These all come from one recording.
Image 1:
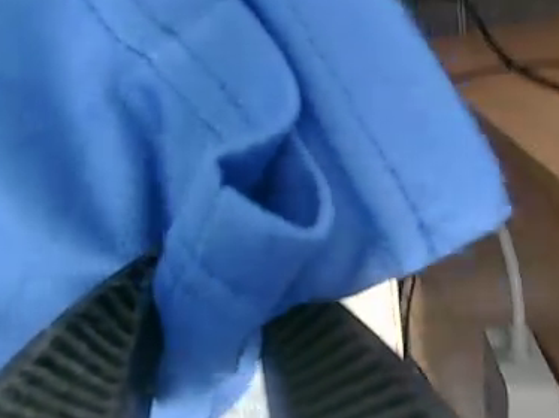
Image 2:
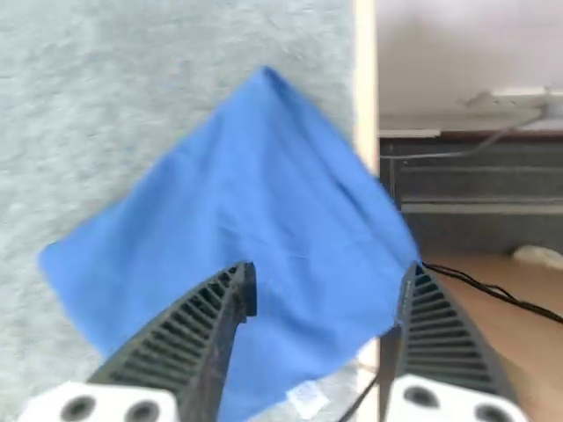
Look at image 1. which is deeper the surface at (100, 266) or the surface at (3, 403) I'd go with the surface at (100, 266).
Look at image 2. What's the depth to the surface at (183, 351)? Its depth is about 0.09 metres.
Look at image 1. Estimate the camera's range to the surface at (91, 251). Roughly 0.13 metres.
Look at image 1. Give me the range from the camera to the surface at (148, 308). That's 0.11 metres.
